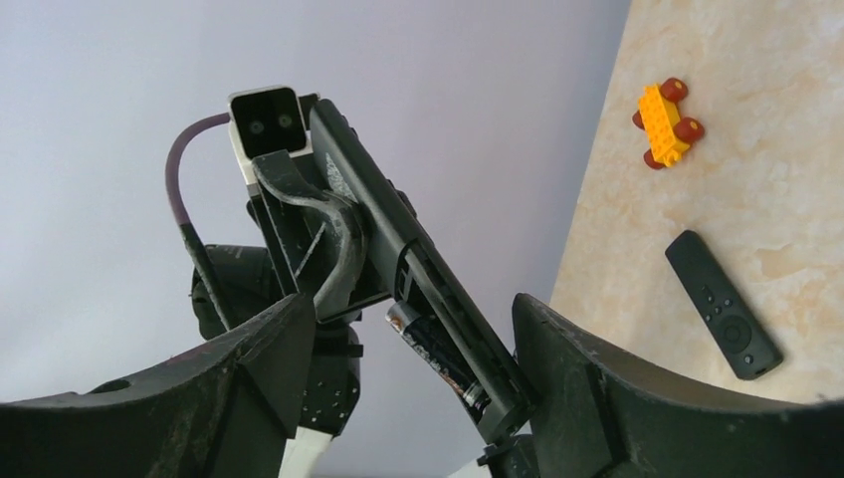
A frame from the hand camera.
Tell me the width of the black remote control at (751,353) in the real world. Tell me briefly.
Maybe 1.4 inches.
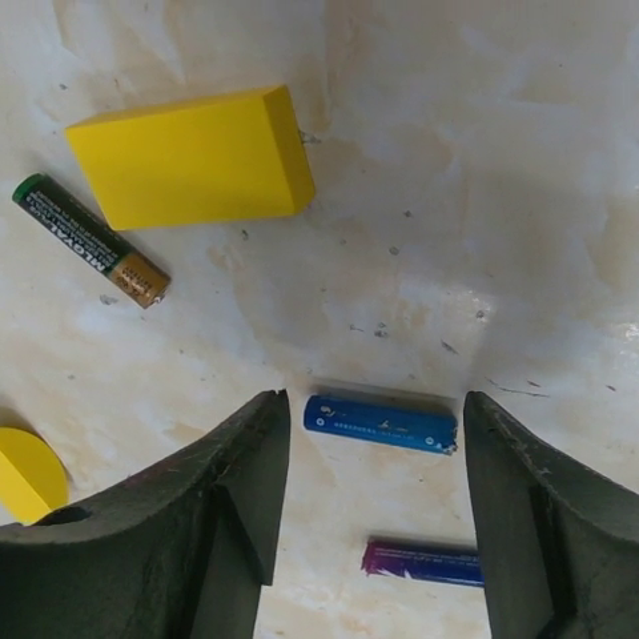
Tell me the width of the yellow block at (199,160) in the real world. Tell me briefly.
Maybe 1.0 inches.
